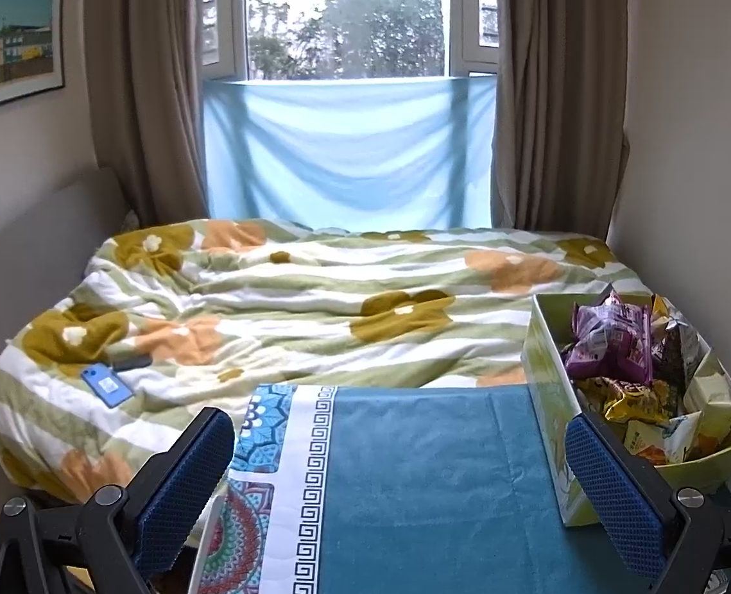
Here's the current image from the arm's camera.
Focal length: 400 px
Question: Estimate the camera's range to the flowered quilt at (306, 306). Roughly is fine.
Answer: 106 cm, roughly.

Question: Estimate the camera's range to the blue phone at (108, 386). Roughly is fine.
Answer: 77 cm, roughly.

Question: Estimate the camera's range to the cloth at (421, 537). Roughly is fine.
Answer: 36 cm, roughly.

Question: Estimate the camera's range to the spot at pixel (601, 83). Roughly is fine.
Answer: 116 cm, roughly.

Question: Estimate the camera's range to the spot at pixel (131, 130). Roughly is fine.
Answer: 126 cm, roughly.

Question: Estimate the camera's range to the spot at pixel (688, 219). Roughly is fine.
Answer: 90 cm, roughly.

